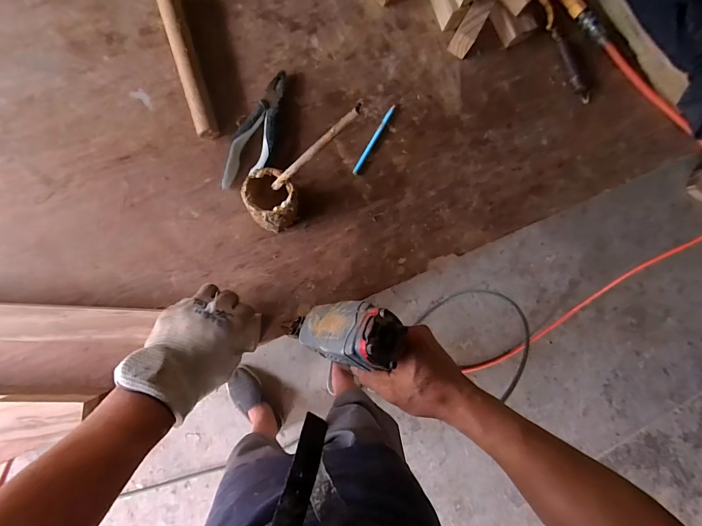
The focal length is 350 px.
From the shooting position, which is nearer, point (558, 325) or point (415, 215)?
point (415, 215)

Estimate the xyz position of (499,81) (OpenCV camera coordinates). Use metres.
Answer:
(0.254, -0.313, 0.606)

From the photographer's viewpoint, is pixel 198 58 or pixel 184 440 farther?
pixel 184 440

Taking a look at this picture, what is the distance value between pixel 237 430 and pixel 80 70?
1155mm

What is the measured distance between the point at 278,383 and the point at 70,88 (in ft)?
3.512

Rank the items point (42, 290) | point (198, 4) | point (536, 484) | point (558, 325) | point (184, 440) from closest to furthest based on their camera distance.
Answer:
point (536, 484) < point (42, 290) < point (198, 4) < point (184, 440) < point (558, 325)

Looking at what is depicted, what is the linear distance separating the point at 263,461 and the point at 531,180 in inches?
27.35

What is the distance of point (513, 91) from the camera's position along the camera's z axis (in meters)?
0.610

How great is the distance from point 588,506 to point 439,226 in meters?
0.374

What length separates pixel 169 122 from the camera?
0.530m

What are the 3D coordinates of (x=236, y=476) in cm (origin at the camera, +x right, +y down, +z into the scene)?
(-21.5, 40.2, 66.3)

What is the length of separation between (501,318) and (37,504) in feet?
4.898

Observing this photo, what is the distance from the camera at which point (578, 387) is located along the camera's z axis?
1589 millimetres

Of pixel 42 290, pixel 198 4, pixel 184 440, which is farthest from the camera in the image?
pixel 184 440

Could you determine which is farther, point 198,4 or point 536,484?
point 198,4

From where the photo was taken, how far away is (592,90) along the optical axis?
63.7 cm

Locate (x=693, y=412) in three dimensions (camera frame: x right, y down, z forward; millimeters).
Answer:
(1669, 728, 1721)

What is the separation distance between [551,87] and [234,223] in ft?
1.945

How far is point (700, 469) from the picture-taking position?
65.65 inches

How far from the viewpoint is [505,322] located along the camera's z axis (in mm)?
1466

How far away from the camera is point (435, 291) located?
1421 mm

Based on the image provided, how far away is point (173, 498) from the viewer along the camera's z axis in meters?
1.262

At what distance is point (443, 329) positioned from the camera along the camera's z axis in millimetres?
1470
